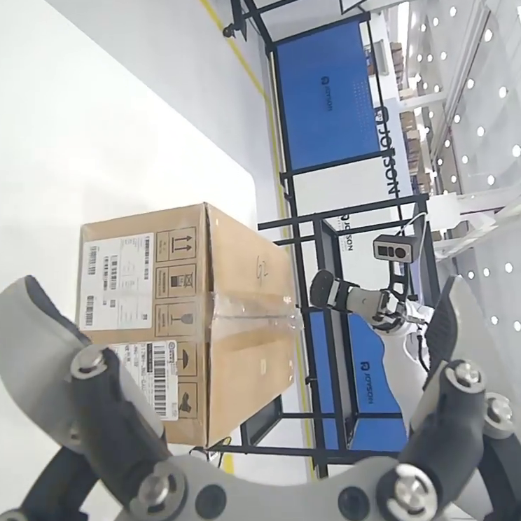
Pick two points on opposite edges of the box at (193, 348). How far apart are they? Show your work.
Real span: about 23.8 cm
Edges: (170, 209), (209, 444)
Span in the image = sqrt((209 - 170)^2 + (444 - 209)^2) = 238 px
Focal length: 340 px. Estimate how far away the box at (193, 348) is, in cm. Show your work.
Distance = focal length * real span / span in the image = 340 * 23.8 / 238 = 34.0 cm
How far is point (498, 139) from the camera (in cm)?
476.8
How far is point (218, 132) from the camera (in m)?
2.293
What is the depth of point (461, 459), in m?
0.064
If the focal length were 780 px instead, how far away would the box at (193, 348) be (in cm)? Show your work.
Distance = focal length * real span / span in the image = 780 * 23.8 / 238 = 78.0 cm
